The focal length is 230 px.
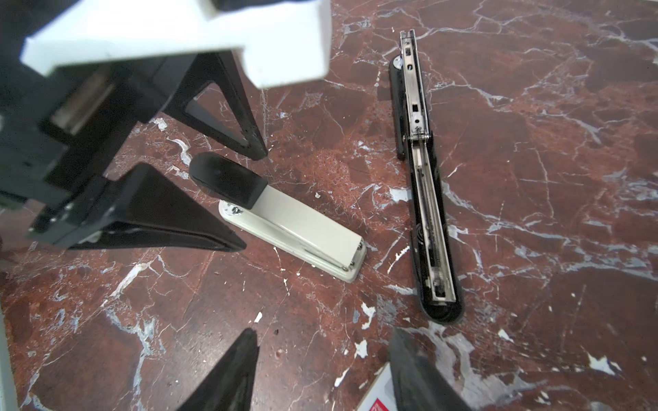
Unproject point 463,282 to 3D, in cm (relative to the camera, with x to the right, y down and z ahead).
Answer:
(10.7, 5.3, 17.3)

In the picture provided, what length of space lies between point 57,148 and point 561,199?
0.982ft

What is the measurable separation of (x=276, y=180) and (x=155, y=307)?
15.4 centimetres

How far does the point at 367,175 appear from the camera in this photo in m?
0.231

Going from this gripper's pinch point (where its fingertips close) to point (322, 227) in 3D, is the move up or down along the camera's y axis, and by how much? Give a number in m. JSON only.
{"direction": "up", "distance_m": 0.037}

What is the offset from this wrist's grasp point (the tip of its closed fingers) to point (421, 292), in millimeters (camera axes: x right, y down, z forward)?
(68, 3, 59)

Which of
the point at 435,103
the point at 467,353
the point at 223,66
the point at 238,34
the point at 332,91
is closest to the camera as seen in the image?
the point at 238,34

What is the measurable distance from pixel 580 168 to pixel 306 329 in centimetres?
26.0

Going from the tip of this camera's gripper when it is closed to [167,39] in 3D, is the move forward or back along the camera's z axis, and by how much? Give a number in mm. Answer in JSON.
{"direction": "back", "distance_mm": 33}

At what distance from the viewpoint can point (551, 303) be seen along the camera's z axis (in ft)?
0.518

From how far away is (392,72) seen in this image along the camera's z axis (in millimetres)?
281

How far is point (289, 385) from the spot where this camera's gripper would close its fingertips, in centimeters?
9.8

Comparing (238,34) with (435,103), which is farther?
(435,103)

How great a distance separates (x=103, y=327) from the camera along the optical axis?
208 millimetres

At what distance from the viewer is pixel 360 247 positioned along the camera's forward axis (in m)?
0.184

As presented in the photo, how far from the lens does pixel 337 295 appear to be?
0.185 metres

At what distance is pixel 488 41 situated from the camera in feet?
0.939

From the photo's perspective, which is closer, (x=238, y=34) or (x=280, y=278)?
(x=238, y=34)

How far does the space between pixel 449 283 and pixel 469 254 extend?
4.9 cm

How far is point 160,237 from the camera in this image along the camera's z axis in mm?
124

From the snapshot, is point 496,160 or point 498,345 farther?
point 496,160

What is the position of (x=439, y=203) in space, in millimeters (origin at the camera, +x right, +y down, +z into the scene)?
(91, -2, 178)

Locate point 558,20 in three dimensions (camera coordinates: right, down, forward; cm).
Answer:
(28.8, -21.2, 28.0)

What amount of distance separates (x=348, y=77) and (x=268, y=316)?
28.0 centimetres

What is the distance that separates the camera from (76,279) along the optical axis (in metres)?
0.236

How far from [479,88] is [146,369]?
1.324 ft

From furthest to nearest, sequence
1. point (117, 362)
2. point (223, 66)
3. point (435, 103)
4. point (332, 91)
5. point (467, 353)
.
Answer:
1. point (332, 91)
2. point (435, 103)
3. point (117, 362)
4. point (467, 353)
5. point (223, 66)
